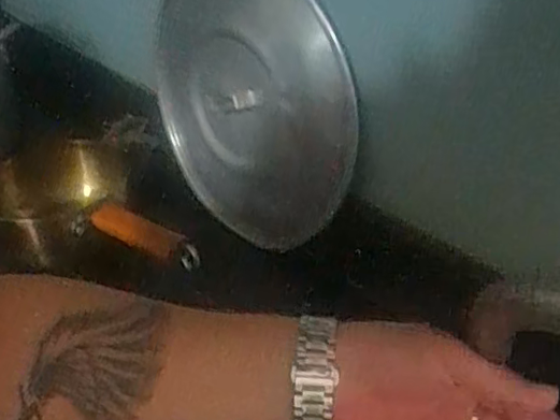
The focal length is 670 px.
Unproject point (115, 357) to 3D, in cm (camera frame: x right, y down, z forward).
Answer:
(-8.7, 7.8, 35.2)

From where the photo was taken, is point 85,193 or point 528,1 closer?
point 528,1

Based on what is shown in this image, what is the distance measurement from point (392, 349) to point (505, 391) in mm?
62

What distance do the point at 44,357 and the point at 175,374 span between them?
0.070 metres

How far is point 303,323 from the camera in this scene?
0.367 meters

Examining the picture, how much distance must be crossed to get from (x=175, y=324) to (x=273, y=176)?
400 mm

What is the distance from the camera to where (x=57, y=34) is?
108.5 centimetres

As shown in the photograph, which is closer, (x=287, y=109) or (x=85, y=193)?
(x=287, y=109)

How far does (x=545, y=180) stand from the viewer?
0.743 metres

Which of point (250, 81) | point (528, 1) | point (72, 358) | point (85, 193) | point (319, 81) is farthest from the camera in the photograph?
point (85, 193)

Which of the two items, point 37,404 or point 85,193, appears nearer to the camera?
point 37,404

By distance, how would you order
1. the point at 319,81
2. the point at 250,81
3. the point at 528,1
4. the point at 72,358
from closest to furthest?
the point at 72,358, the point at 528,1, the point at 319,81, the point at 250,81

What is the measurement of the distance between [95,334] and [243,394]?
86mm

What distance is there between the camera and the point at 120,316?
366 millimetres

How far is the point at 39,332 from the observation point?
0.352 m

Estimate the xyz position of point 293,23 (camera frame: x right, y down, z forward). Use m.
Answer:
(0.013, -0.181, 0.641)

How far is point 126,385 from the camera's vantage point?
353mm

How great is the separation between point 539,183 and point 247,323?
0.495 meters

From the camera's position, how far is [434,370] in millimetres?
351

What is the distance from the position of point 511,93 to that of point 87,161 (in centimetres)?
50.8

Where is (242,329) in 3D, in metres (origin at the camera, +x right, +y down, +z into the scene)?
(-0.021, 0.065, 0.365)

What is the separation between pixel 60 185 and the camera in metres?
0.862

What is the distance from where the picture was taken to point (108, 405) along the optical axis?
35.3 centimetres
